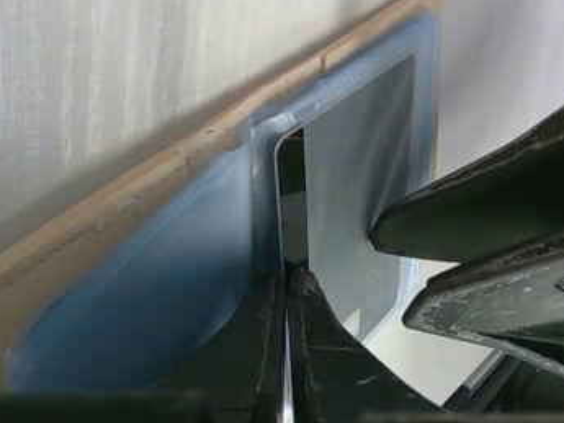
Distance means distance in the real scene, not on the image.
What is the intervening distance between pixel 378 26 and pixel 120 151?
77mm

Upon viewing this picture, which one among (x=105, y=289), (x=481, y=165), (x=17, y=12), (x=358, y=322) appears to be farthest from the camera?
(x=358, y=322)

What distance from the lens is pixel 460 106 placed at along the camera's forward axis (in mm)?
219

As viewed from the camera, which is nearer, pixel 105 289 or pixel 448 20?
pixel 105 289

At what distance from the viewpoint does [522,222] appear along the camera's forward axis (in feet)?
0.574

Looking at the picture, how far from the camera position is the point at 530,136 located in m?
0.165

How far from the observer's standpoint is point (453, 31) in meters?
0.195

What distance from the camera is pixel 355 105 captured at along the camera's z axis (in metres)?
0.150

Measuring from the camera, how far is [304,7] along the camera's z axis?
0.134 meters

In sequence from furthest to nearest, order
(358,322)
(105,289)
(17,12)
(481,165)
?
(358,322) > (481,165) > (105,289) > (17,12)

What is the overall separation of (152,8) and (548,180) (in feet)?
0.373

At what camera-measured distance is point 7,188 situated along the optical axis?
0.093m

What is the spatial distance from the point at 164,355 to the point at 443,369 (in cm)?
22.7

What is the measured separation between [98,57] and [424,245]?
0.107 meters

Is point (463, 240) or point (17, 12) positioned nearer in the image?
point (17, 12)

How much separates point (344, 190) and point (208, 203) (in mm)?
46

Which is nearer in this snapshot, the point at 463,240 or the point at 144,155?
the point at 144,155

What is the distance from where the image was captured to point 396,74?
16.3 cm

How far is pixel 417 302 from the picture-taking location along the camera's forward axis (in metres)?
0.148

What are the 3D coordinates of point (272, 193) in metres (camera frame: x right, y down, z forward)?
(-0.002, -0.004, 0.135)

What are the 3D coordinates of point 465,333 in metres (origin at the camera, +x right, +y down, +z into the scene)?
(0.044, 0.030, 0.154)

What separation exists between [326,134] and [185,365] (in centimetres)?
7.0

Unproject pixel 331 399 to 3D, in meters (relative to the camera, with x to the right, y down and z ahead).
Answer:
(0.006, 0.022, 0.076)
